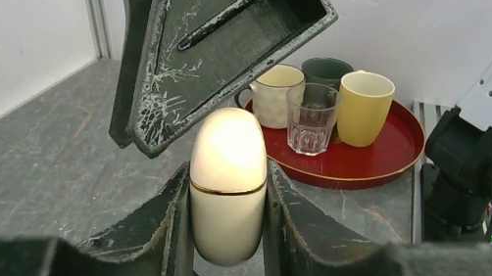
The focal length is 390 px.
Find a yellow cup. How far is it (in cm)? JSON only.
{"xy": [368, 92], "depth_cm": 60.4}
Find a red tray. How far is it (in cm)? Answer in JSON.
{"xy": [345, 167], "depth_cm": 58.2}
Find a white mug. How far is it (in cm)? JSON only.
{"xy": [270, 89], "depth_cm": 61.6}
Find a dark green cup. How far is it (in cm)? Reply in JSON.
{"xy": [325, 71], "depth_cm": 66.7}
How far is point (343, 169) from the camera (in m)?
0.580
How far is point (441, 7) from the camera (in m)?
0.659
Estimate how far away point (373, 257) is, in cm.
4.0
